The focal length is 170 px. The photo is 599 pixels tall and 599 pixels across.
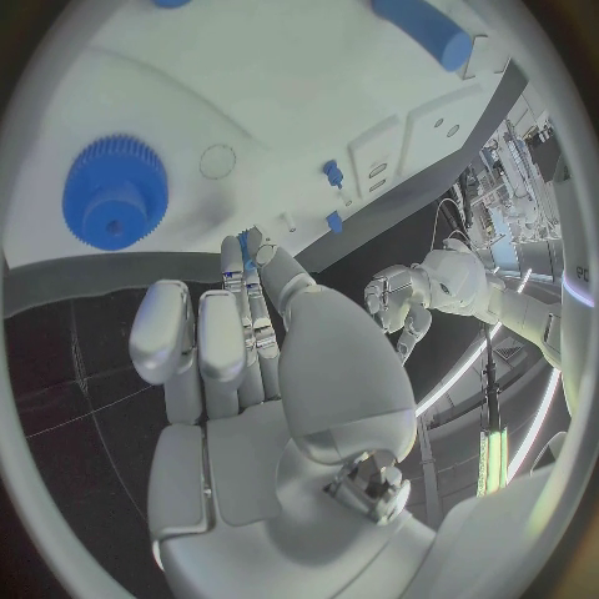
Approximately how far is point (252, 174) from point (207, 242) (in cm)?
8.0

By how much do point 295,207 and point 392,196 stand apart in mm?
231

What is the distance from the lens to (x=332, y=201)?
206 mm

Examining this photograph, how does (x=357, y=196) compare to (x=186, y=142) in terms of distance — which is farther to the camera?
(x=357, y=196)

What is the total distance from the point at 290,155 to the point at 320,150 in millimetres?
27

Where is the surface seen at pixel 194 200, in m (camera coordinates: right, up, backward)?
(-0.071, 0.057, -0.100)

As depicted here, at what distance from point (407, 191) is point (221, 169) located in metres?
0.37

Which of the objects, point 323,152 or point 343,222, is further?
point 343,222

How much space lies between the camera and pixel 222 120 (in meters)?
0.06

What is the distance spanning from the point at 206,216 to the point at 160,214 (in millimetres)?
50

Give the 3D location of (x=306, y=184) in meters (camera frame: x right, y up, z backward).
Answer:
(0.013, 0.091, -0.150)

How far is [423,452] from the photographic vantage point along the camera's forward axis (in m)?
1.59

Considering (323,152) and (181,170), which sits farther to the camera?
(323,152)

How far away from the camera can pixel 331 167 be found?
0.13 m

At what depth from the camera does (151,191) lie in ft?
0.20

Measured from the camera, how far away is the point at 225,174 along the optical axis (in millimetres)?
96

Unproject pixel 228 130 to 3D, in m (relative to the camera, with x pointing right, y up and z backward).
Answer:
(-0.035, 0.074, -0.070)

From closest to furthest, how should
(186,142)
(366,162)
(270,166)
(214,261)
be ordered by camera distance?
1. (186,142)
2. (270,166)
3. (366,162)
4. (214,261)

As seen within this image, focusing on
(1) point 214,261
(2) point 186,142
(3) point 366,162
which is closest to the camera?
(2) point 186,142

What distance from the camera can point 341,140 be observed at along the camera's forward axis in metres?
0.11

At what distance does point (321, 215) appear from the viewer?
23.3 cm

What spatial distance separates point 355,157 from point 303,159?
0.169 ft

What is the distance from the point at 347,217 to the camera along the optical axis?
0.949 ft
